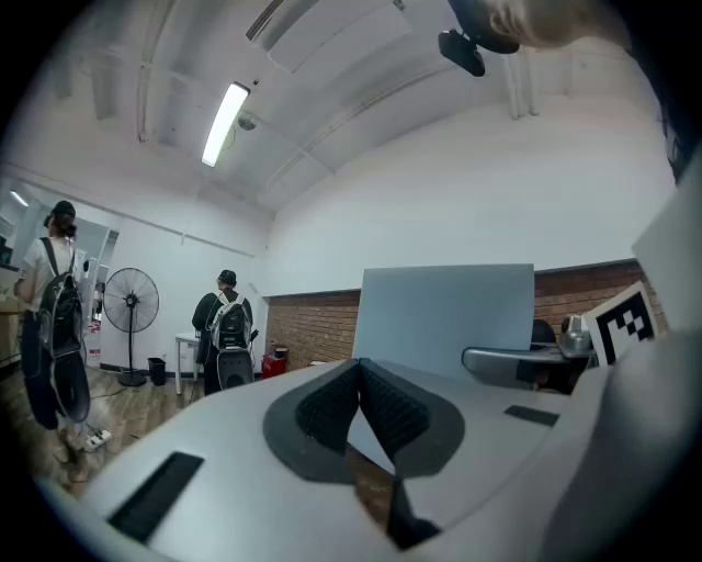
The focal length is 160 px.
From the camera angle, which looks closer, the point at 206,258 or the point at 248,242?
the point at 206,258

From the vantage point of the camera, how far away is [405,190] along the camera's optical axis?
1252 mm

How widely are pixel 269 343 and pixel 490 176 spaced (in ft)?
10.872

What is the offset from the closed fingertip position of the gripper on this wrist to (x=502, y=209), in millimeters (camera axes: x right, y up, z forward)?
(910, 485, 660)

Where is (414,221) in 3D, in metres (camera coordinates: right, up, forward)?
(0.446, 0.432, 1.156)

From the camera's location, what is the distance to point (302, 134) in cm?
149.8

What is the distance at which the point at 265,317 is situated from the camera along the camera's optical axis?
8.604 ft

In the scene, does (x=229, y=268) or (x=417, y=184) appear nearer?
(x=417, y=184)

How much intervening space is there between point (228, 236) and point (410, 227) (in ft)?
9.315

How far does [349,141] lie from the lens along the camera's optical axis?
5.141ft

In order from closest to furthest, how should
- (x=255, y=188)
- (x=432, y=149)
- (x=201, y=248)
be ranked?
(x=432, y=149)
(x=201, y=248)
(x=255, y=188)

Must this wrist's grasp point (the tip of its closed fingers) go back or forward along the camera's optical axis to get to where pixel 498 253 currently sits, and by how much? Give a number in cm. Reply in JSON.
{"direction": "forward", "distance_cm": 65.7}

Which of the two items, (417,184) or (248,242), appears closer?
(417,184)

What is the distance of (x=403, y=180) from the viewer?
1288 mm

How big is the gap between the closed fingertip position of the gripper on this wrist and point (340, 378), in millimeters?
29

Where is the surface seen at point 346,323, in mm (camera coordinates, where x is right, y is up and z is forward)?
(-78, -425, 1547)

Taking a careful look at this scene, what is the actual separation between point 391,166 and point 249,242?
8.544ft

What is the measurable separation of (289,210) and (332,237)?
1503 mm

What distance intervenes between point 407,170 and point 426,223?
1.965 ft

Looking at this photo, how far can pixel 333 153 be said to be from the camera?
68.29 inches

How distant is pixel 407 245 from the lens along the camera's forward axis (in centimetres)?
115.5

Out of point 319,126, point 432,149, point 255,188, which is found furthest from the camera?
point 255,188

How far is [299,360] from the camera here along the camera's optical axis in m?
1.860

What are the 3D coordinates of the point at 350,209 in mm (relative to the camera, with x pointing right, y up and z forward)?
(-39, 724, 1632)

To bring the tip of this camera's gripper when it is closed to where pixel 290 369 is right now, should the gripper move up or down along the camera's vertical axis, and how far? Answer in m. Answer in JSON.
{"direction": "down", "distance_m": 1.147}

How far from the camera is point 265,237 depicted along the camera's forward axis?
2.908 meters

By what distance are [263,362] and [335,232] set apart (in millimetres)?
2056
